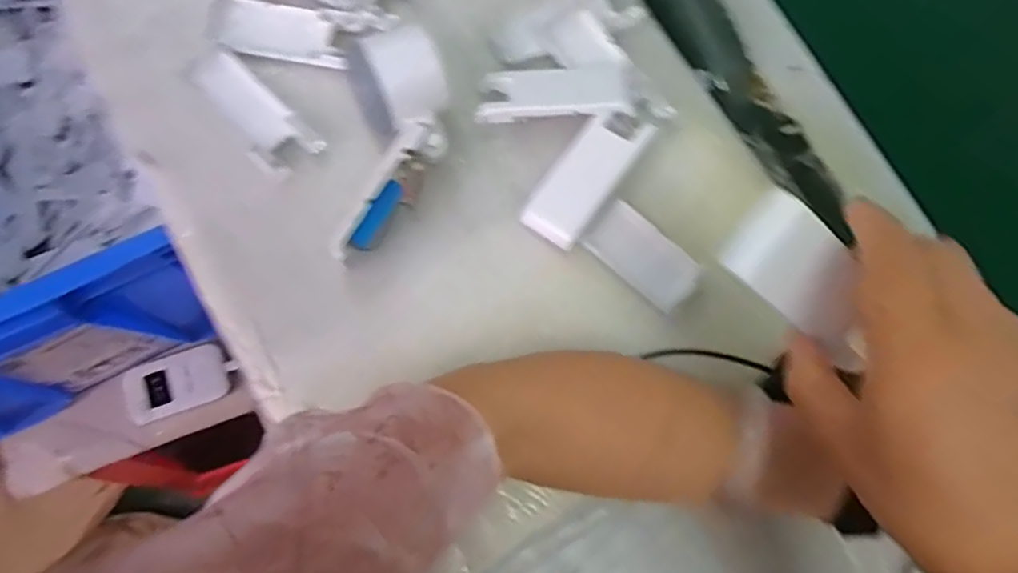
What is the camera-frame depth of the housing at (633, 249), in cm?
39.4
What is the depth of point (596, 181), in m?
0.392
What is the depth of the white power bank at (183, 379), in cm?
63.0
